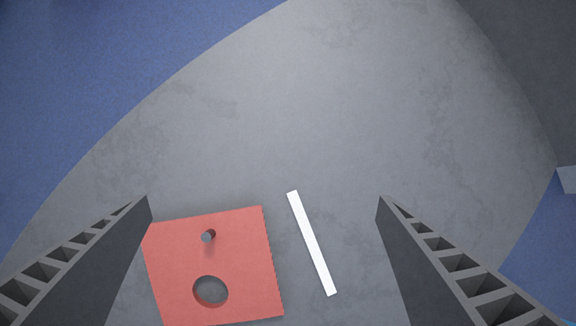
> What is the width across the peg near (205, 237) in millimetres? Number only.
12
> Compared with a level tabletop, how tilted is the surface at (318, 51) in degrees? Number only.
0
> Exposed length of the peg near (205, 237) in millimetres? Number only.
26
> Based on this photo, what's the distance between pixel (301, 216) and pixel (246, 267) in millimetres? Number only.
87
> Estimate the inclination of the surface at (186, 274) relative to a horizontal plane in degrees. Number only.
0
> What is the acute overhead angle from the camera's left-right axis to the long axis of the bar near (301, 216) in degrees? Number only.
68
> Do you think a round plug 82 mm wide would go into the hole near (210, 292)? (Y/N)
N
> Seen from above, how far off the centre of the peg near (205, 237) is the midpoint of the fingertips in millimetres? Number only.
74
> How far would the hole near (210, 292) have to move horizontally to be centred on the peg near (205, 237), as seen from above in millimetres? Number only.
72
